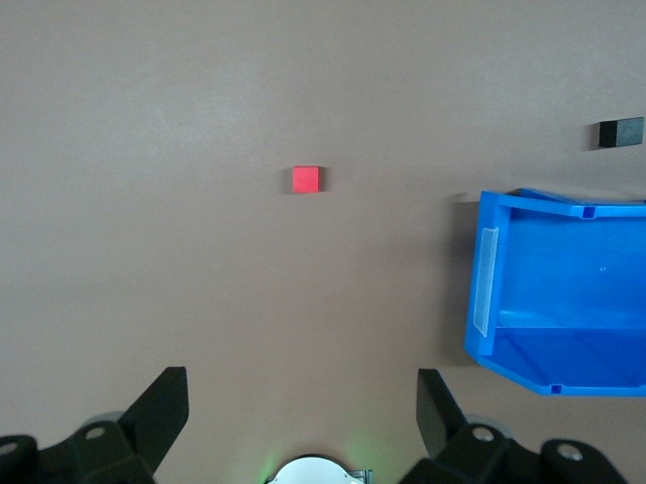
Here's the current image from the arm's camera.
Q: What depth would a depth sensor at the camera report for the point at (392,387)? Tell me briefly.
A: About 65.0 cm from the camera.
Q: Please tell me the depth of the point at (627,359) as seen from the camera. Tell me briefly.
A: Close to 53.5 cm.
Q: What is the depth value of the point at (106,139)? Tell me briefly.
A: 57.1 cm from the camera.
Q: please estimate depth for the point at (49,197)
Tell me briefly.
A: Roughly 59.5 cm.
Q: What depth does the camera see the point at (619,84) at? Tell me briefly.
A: 52.6 cm or so.
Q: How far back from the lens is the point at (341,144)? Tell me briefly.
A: 56.1 cm, roughly.
